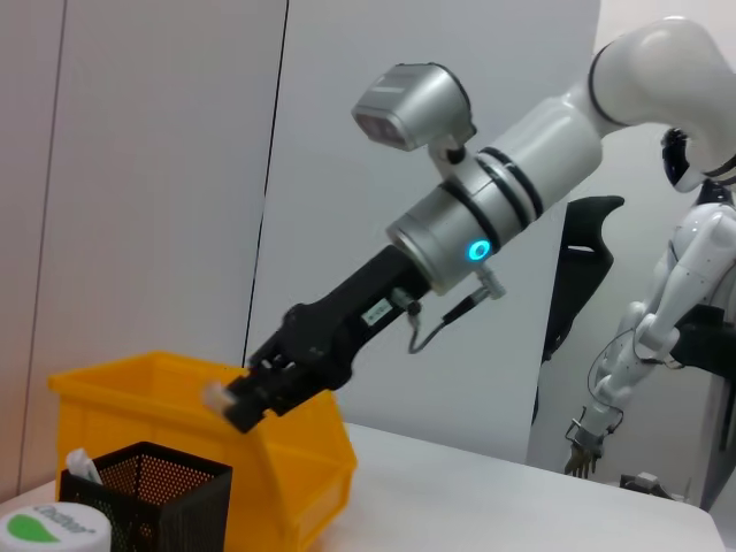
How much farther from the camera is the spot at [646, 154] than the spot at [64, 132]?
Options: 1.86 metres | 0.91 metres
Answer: 1.86 metres
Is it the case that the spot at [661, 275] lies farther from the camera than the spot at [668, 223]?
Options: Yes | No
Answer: No
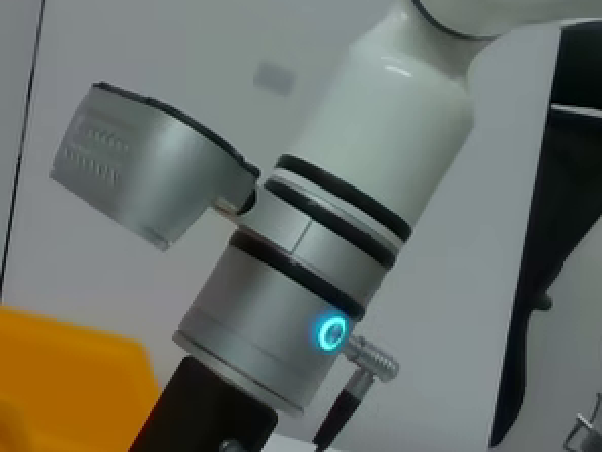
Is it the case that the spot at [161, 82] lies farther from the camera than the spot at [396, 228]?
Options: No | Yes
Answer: Yes
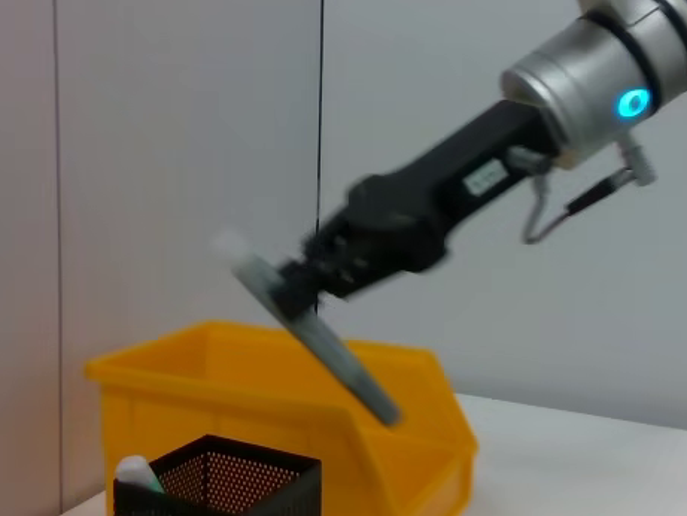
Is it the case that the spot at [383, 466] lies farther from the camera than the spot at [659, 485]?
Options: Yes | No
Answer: No
